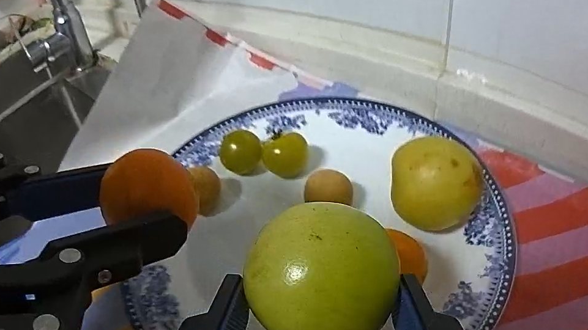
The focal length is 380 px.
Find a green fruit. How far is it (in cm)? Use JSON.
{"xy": [322, 266], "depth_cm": 9.9}
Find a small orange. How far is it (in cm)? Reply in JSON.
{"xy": [146, 181], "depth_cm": 13.2}
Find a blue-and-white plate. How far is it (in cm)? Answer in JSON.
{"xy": [353, 137], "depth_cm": 25.4}
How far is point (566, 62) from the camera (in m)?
0.18
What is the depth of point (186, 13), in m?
0.28
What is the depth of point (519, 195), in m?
0.21
